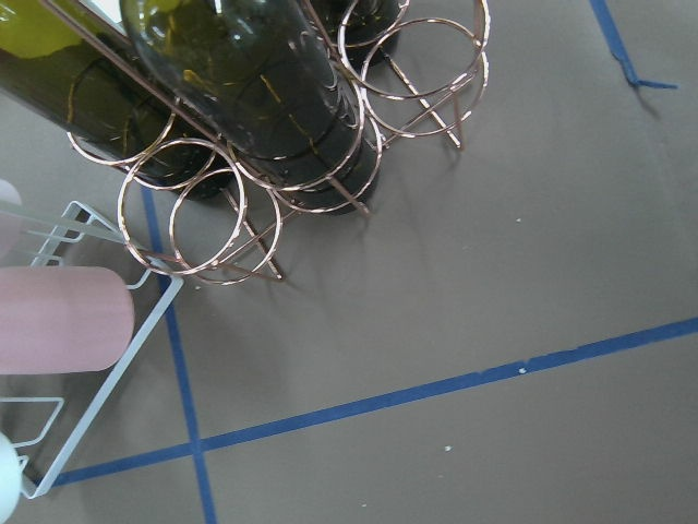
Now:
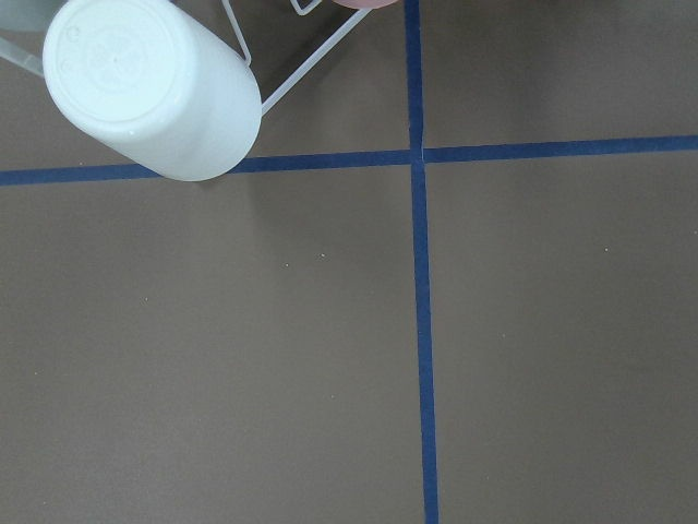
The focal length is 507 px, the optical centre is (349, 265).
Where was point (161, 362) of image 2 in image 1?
out of view
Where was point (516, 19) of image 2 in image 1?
[250, 322]
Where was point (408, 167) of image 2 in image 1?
[191, 457]
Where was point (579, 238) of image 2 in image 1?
[338, 498]
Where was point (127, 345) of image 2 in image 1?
out of view
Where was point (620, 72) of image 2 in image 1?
[338, 346]
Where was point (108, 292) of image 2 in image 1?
out of view
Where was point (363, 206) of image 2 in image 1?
[163, 496]
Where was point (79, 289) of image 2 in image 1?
out of view
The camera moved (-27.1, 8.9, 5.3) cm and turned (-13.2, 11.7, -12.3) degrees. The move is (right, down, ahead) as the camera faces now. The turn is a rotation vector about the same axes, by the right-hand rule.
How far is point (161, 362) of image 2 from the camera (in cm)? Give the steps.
In image 1: out of view, so can't triangulate
Depth ~ 35.6 cm
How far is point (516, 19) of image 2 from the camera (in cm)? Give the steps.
In image 1: (250, 322)
Lens distortion: small
Corrected for the turn = (250, 322) rotated by (13.2, -11.7, 12.3) degrees = (138, 169)
Shift in x = 138 - 516 = -378 px
Pixels from centre = 138 - 349 = -211 px
Depth = (focal length * move right - pixels from centre * move ahead) / shift = (507 * (-27.1) - (-211) * 5.3) / (-378) = (-13739.7 - (-1118.3)) / (-378) = -12621.4 / (-378) = 33.4 cm
